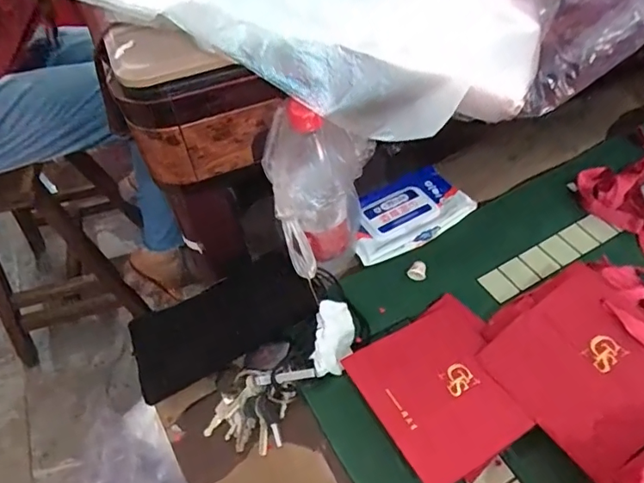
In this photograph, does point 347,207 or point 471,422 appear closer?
point 471,422

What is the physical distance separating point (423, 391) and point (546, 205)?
307mm

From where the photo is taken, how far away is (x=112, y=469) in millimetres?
808

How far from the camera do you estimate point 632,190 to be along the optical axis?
0.589m

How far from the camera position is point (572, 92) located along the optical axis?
0.476 metres

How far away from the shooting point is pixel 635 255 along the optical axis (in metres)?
0.566

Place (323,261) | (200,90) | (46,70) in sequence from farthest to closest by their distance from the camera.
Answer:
(46,70)
(323,261)
(200,90)

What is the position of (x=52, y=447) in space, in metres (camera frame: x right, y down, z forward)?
(-0.510, 0.389, 0.940)

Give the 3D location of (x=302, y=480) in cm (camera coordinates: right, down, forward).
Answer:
(-1.7, 21.5, 44.8)

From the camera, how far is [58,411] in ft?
3.344

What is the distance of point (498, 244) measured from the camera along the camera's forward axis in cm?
58.3

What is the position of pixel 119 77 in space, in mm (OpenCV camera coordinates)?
(-167, -136, 409)

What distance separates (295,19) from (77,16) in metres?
0.543

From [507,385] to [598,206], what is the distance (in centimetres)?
27.5

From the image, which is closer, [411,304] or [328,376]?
[328,376]

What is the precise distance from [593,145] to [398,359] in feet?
1.439

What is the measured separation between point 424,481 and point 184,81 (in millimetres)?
386

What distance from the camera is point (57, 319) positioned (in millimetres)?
1043

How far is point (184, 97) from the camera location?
422 millimetres

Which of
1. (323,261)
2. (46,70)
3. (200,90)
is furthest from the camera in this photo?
(46,70)

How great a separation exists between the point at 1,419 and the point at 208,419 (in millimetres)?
738

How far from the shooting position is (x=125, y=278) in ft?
3.344

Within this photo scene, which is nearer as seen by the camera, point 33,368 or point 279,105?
point 279,105
